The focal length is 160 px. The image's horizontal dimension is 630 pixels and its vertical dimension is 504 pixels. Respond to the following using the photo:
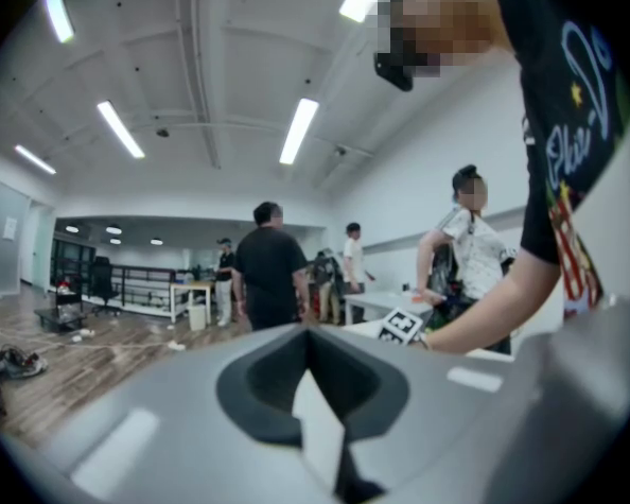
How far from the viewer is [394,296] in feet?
5.443

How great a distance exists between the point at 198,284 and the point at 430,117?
15.840ft

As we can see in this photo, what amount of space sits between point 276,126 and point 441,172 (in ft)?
8.684

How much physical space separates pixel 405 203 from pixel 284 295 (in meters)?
2.100

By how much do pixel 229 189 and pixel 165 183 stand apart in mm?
1553

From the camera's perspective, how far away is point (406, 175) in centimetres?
203.5

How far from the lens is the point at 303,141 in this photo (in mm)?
2639

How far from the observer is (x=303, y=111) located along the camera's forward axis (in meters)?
1.510

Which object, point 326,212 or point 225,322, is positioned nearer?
point 225,322

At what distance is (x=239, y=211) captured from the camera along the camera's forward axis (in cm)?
330.1

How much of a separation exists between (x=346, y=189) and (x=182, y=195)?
3722 millimetres

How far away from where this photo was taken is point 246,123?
7.027 feet

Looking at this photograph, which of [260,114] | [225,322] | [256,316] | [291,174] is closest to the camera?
[256,316]

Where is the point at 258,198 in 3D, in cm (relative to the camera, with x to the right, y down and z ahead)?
(-132.4, -124.4, 348.7)

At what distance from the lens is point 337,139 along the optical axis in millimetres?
2578

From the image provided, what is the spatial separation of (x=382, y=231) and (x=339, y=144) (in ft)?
5.314

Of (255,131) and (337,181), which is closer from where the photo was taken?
(255,131)

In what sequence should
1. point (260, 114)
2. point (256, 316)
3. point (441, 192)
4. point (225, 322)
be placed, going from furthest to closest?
1. point (225, 322)
2. point (260, 114)
3. point (441, 192)
4. point (256, 316)

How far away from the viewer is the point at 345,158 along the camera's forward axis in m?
2.802

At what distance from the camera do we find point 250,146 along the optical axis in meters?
2.712

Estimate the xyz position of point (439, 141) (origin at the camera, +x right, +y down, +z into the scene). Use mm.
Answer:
(1585, -1364, 1474)

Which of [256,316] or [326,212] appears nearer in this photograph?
[256,316]

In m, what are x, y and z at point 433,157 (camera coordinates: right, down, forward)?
(1.529, -1.190, 1.606)
